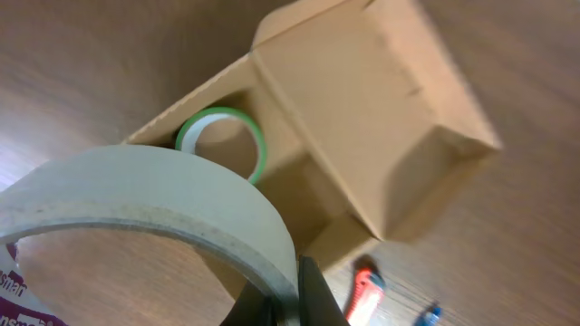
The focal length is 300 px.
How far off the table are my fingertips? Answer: 0.251 metres
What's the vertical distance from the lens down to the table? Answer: 0.342 metres
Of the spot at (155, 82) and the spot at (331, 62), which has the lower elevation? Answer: the spot at (155, 82)
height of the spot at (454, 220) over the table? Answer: 0.000 metres
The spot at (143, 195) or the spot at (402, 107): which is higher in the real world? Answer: the spot at (143, 195)
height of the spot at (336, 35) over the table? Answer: 0.076 metres
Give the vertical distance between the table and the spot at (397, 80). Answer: 0.058 metres
